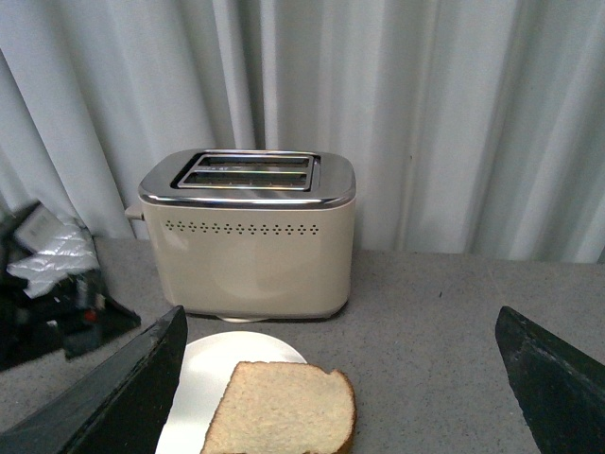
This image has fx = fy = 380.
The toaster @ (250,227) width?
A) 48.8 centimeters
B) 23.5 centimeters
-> B
